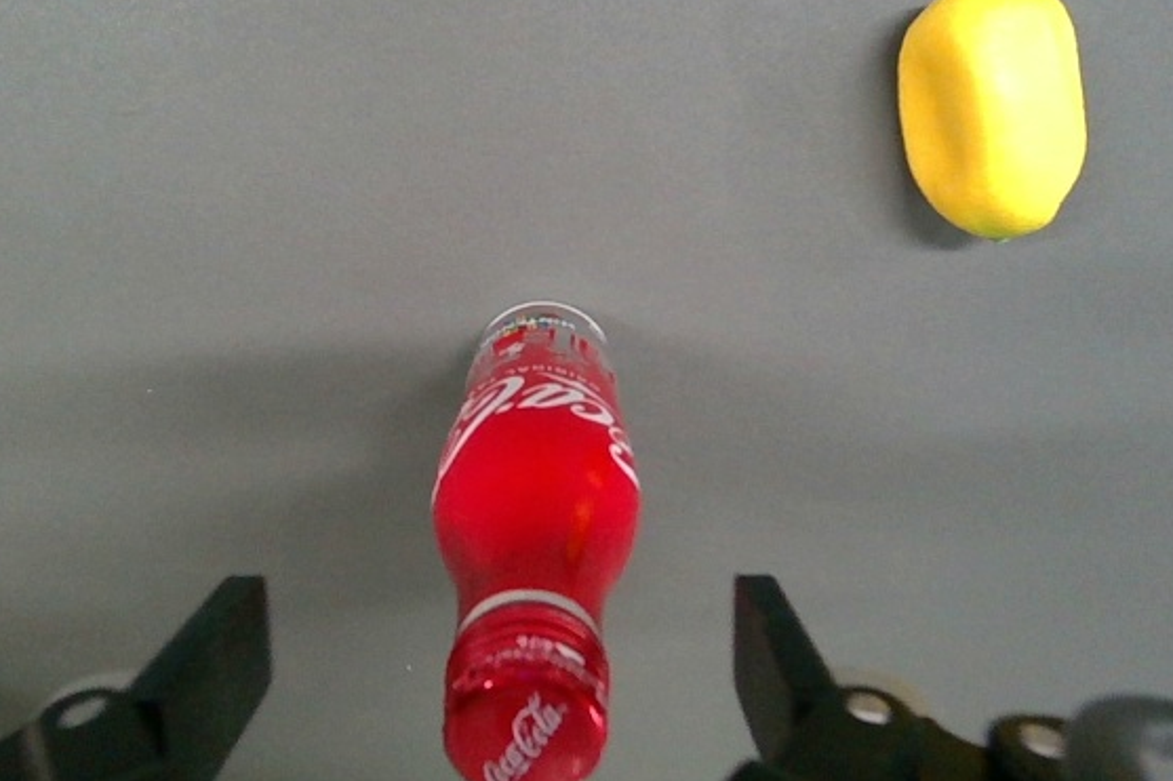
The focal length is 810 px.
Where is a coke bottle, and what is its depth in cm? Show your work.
Pixel: (535, 504)
Edge pixels: (441, 551), (628, 551)
Size in the image = 628 − 441 = 187 px
True size ≈ 4.0 cm
Distance = focal length × true size ÷ size in the image = 810 × 4.0 ÷ 187 = 17.3 cm
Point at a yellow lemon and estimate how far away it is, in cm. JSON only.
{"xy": [988, 66], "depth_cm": 25.3}
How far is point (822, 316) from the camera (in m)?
0.305
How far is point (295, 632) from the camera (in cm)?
33.1
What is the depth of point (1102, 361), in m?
0.312
